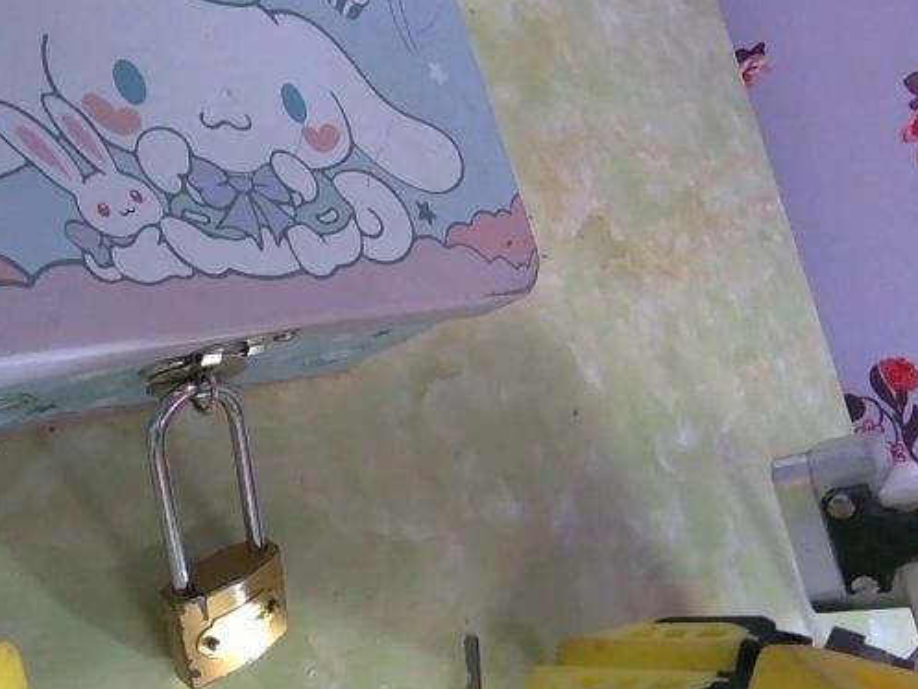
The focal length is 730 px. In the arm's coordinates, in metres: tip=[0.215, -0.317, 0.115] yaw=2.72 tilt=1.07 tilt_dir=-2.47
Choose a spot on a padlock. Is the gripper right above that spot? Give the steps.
Padlock: pixel (224, 614)
Spot straight below the gripper: (104, 658)
Error right in the image ≈ 0.019 m
Error up in the image ≈ 0.010 m
Image right, in the arm's axes = (cos(yaw), sin(yaw)) = (cos(2.72), sin(2.72)) = (-0.912, 0.409)
Image up, in the arm's axes = (-sin(yaw), cos(yaw)) = (-0.409, -0.912)
Move = error right · image right + error up · image up = 0.019 · (-0.912, 0.409) + 0.010 · (-0.409, -0.912) = (-0.021, -0.001) m
Goal = tip + move = (0.215, -0.317) + (-0.021, -0.001) = (0.194, -0.318) m
Distance to move = √((-0.021)² + (-0.001)²) = 0.021 m
Lined up (within 0.02 m)? 0.021 ≥ 0.02, so no
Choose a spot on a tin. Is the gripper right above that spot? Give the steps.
Tin: pixel (63, 170)
Spot straight below the gripper: (104, 658)
Error right in the image ≈ -0.046 m
Error up in the image ≈ 0.066 m
Image right, in the arm's axes = (cos(yaw), sin(yaw)) = (cos(2.72), sin(2.72)) = (-0.912, 0.409)
Image up, in the arm's axes = (-sin(yaw), cos(yaw)) = (-0.409, -0.912)
Move = error right · image right + error up · image up = -0.046 · (-0.912, 0.409) + 0.066 · (-0.409, -0.912) = (0.015, -0.079) m
Goal = tip + move = (0.215, -0.317) + (0.015, -0.079) = (0.230, -0.396) m
Distance to move = √(0.015² + (-0.079)²) = 0.080 m
Lined up (within 0.02 m)? 0.080 ≥ 0.02, so no
